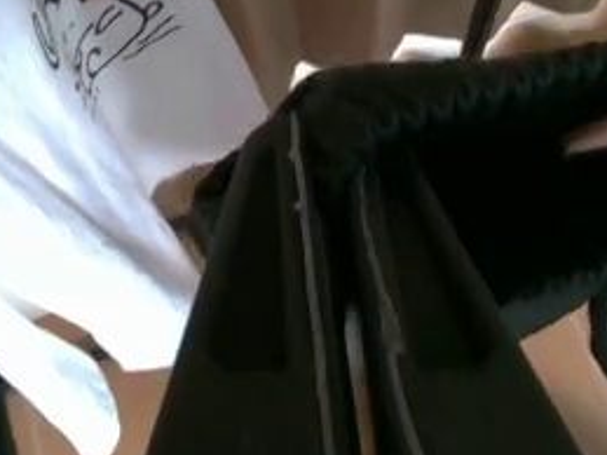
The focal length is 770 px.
> What's the camera's distance to the surface at (33, 209)?
around 35.4 cm
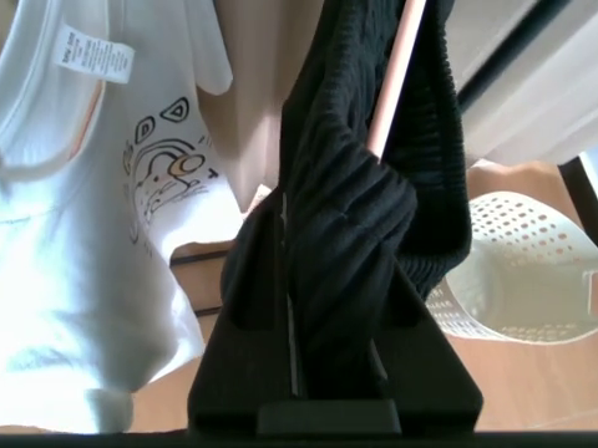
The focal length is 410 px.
> What's the camera's distance to the surface at (153, 346)?
around 41.3 cm
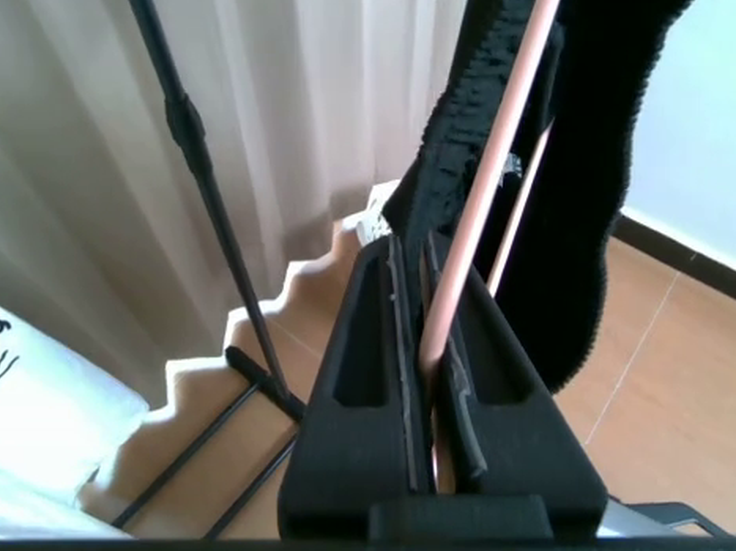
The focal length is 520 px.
> What's the camera's distance to the surface at (35, 235)?
around 71.4 cm
